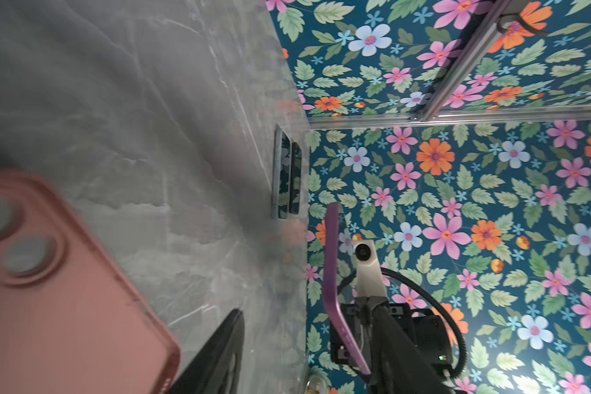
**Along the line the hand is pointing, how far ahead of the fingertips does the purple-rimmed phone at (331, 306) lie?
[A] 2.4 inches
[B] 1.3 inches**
[B]

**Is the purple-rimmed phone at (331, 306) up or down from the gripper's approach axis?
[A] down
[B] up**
[A]

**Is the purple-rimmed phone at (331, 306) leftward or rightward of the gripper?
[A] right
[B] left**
[A]

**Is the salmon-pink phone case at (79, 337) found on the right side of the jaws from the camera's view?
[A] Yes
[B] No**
[B]

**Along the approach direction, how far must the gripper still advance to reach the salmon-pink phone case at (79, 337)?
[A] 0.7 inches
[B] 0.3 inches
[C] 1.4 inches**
[B]

